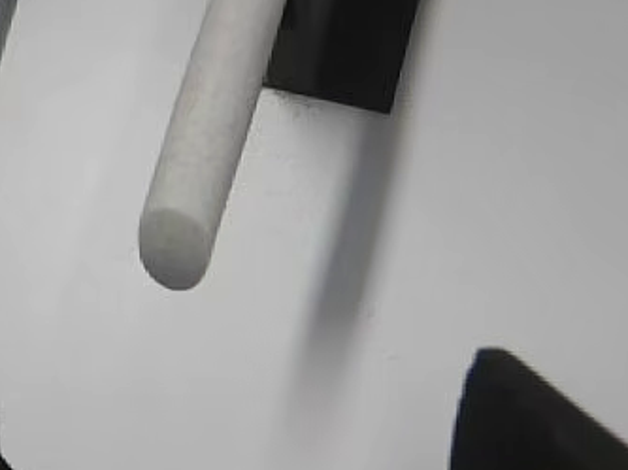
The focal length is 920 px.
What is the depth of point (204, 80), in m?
0.221
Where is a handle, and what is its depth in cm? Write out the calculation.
Location: (229, 59)
Edges: (198, 39), (268, 60)
Span in pixels = sqrt((268 - 198)**2 + (60 - 39)**2) = 73 px
Real span ~ 1.8 cm
Depth = focal length * real span / span in pixels = 920 * 1.8 / 73 = 22.7 cm
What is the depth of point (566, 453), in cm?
9.0
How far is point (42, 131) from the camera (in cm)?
38.0
